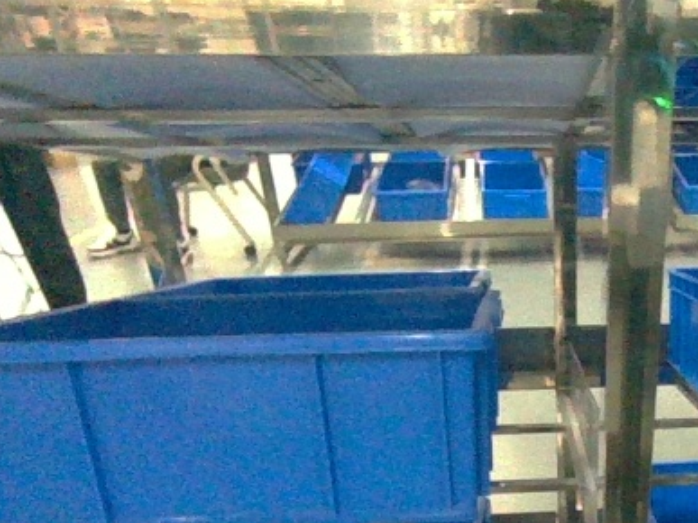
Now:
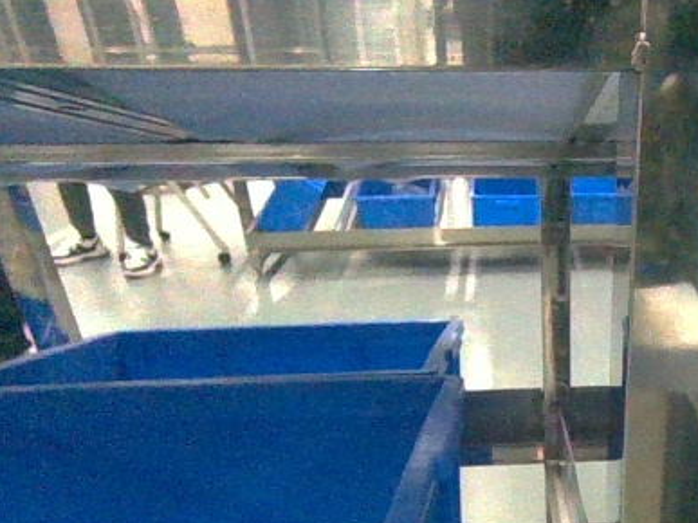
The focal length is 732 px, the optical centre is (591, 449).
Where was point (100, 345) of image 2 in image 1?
[204, 286]
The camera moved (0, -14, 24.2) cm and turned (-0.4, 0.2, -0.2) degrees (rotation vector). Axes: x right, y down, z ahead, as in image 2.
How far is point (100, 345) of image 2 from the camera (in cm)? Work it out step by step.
Match in image 1: (204, 286)
Lens distortion: small
Without the rotation = (204, 286) rotated by (0.4, -0.2, 0.2) degrees = (201, 279)
Parallax in x = 201 − 100 = 101 px
Pixels from centre = 201 − 591 = -390 px
Depth = (focal length × move right − pixels from centre × move ahead) ÷ parallax = (732 × 0 − (-390) × 24.2) ÷ 101 = (0 − (-9438)) ÷ 101 = 9438 ÷ 101 = 93.4 cm
